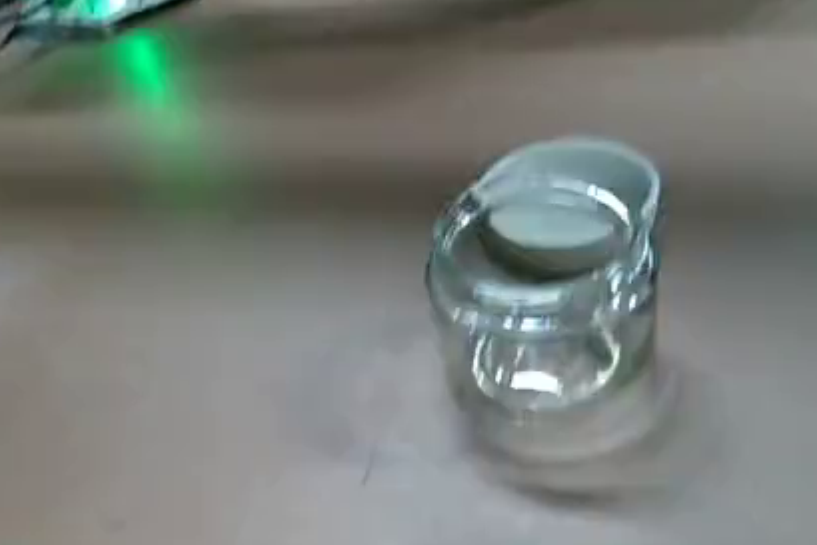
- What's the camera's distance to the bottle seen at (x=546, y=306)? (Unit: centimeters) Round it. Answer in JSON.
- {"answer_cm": 28}
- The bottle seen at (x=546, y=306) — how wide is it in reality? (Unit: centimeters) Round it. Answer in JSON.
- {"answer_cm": 9}
